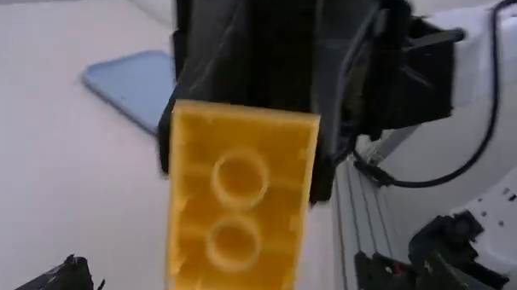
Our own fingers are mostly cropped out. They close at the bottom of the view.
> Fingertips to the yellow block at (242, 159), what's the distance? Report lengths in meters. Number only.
0.041
